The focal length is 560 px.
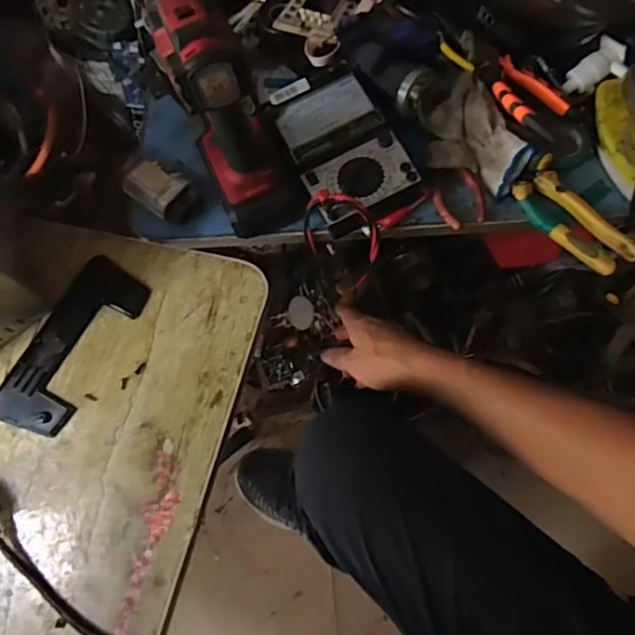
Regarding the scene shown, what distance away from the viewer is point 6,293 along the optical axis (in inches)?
20.92

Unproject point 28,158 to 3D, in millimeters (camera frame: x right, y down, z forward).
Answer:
(-414, -234, 819)

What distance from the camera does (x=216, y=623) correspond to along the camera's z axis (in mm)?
919

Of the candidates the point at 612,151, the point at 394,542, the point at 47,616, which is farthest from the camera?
the point at 612,151

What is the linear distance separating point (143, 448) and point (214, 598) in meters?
0.508

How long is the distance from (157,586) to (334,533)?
0.160 meters

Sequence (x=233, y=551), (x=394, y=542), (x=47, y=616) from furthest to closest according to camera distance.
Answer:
(x=233, y=551), (x=47, y=616), (x=394, y=542)

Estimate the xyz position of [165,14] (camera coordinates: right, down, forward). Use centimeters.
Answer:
(-10.6, -21.6, 38.4)

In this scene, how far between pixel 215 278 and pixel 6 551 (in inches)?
11.51

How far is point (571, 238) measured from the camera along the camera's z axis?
54.0 centimetres

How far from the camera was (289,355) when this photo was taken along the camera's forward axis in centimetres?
92.2

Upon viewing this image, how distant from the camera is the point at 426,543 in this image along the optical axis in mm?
436

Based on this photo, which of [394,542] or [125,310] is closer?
[394,542]

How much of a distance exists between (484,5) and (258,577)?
87.5cm

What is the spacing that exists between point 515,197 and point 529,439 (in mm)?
256

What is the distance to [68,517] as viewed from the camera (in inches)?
20.52

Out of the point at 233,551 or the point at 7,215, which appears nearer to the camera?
the point at 7,215

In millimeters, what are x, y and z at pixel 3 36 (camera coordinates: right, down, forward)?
(-512, -464, 913)

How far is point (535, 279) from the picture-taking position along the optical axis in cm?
93.1

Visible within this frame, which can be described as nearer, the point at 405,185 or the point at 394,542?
the point at 394,542

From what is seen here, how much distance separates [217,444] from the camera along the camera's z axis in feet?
1.730

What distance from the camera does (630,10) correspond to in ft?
1.529

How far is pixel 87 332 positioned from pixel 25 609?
236mm
